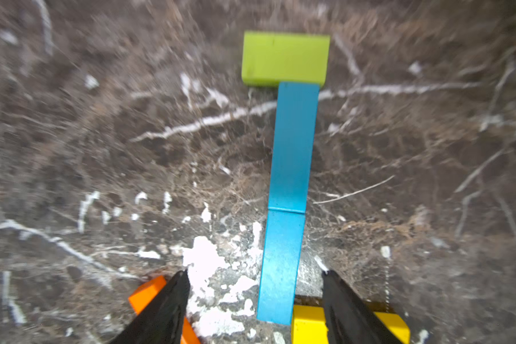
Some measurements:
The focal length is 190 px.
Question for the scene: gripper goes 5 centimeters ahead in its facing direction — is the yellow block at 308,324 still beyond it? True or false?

false

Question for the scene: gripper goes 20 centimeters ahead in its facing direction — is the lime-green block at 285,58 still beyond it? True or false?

false

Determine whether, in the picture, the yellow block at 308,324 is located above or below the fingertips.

The yellow block at 308,324 appears below the fingertips in the picture.

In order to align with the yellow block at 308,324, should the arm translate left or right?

The answer is right.

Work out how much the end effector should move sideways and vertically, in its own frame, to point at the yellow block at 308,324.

The sideways and vertical offset from the gripper's axis to the yellow block at 308,324 is 4.4 centimeters to the right and 8.7 centimeters down.

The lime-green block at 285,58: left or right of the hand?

Right, that's it.

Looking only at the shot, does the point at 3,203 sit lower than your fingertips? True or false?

False.

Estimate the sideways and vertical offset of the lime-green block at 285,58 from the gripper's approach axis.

Move 2.1 centimeters to the right and 9.4 centimeters up.

